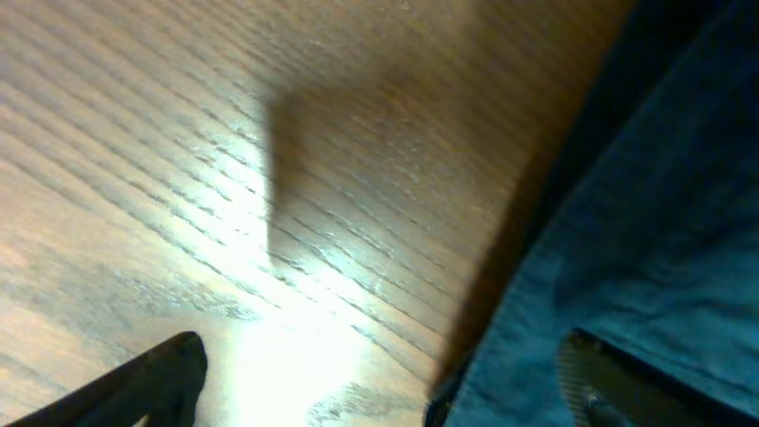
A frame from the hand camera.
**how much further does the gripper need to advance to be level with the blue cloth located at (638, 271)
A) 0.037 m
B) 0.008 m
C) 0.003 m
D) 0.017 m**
A

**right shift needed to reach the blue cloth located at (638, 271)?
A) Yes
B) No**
A

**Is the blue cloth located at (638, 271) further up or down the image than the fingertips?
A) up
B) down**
A

